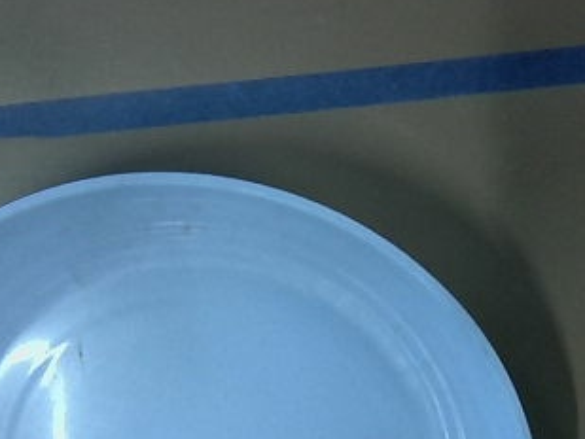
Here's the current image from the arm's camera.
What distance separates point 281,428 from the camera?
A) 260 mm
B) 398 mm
A) 260 mm
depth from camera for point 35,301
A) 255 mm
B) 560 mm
A) 255 mm
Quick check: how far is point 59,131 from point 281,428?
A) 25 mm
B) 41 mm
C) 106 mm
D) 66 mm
C) 106 mm
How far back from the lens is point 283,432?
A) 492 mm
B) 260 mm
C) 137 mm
B) 260 mm
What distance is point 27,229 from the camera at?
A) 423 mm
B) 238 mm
B) 238 mm
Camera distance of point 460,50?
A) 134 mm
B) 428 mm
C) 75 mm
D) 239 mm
D) 239 mm
